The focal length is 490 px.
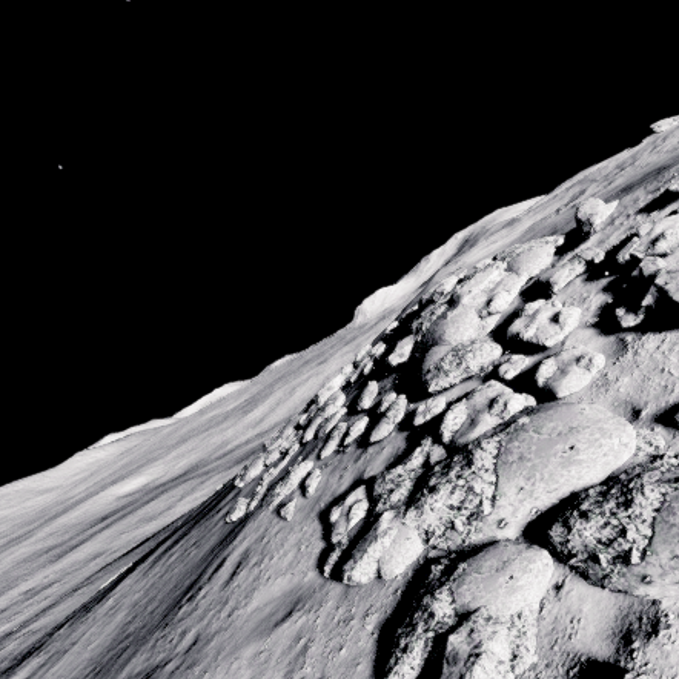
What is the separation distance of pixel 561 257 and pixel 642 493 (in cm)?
675

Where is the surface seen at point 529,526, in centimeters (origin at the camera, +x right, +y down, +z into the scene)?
(203, 199, 492)

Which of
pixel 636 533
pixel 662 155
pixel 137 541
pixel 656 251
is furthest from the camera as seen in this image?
pixel 137 541

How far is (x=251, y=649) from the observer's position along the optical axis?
7034 mm

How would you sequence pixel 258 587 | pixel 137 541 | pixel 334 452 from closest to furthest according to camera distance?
pixel 258 587 → pixel 334 452 → pixel 137 541

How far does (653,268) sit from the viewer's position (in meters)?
6.75

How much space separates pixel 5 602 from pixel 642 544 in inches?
3734

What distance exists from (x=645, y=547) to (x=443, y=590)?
205 cm

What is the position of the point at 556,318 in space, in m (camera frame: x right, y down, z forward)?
(3.40, -0.30, 7.38)

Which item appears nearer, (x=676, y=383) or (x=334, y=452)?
(x=676, y=383)

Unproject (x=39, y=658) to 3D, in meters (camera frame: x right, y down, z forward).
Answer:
(-10.82, 11.68, 18.22)

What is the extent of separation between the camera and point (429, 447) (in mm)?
7330

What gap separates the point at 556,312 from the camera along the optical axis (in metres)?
7.57

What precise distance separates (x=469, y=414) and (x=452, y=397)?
4.74ft

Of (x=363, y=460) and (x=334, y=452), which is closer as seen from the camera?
(x=363, y=460)

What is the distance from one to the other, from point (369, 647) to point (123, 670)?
7673mm

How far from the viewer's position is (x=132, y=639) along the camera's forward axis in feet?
38.7

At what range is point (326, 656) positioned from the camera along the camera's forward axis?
5.71m

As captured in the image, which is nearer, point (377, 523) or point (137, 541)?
point (377, 523)

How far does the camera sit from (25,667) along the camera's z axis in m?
18.4

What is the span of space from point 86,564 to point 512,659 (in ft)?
276

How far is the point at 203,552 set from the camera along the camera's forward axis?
44.8 feet

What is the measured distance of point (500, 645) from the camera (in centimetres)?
397
